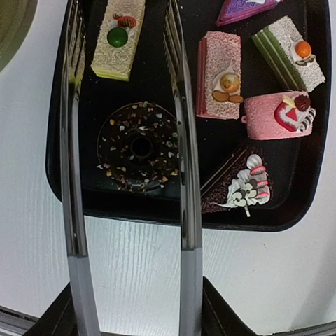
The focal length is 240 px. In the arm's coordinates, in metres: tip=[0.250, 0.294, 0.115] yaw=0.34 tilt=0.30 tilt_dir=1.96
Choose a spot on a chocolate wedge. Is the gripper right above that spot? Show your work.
Chocolate wedge: at (237, 189)
Where the gripper would land: (141, 213)
Error right in the image ≈ 0.072 m
Error up in the image ≈ 0.022 m
Image right, in the arm's axes = (cos(yaw), sin(yaw)) = (cos(0.34), sin(0.34)) = (0.943, 0.333)
Image up, in the arm's axes = (-sin(yaw), cos(yaw)) = (-0.333, 0.943)
Move = error right * image right + error up * image up = 0.072 * (0.943, 0.333) + 0.022 * (-0.333, 0.943) = (0.061, 0.045) m
Target = tip + move = (0.250, 0.294) + (0.061, 0.045) = (0.311, 0.339) m
Length of the move = sqrt(0.061^2 + 0.045^2) = 0.076 m
Lined up (within 0.02 m)? 0.076 >= 0.02, so no
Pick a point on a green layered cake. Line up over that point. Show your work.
Green layered cake: at (288, 52)
Where the gripper would land: (141, 213)
Error right in the image ≈ 0.120 m
Error up in the image ≈ 0.132 m
Image right, in the arm's axes = (cos(yaw), sin(yaw)) = (cos(0.34), sin(0.34)) = (0.943, 0.333)
Image up, in the arm's axes = (-sin(yaw), cos(yaw)) = (-0.333, 0.943)
Move = error right * image right + error up * image up = 0.120 * (0.943, 0.333) + 0.132 * (-0.333, 0.943) = (0.069, 0.164) m
Target = tip + move = (0.250, 0.294) + (0.069, 0.164) = (0.319, 0.458) m
Length of the move = sqrt(0.069^2 + 0.164^2) = 0.178 m
Lined up before the move (within 0.02 m)? 0.178 >= 0.02, so no
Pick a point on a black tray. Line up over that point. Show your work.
Black tray: at (313, 175)
Where the gripper would land: (141, 213)
Error right in the image ≈ 0.160 m
Error up in the image ≈ 0.028 m
Image right, in the arm's axes = (cos(yaw), sin(yaw)) = (cos(0.34), sin(0.34)) = (0.943, 0.333)
Image up, in the arm's axes = (-sin(yaw), cos(yaw)) = (-0.333, 0.943)
Move = error right * image right + error up * image up = 0.160 * (0.943, 0.333) + 0.028 * (-0.333, 0.943) = (0.142, 0.080) m
Target = tip + move = (0.250, 0.294) + (0.142, 0.080) = (0.392, 0.374) m
Length of the move = sqrt(0.142^2 + 0.080^2) = 0.163 m
Lined up before the move (within 0.02 m)? 0.163 >= 0.02, so no
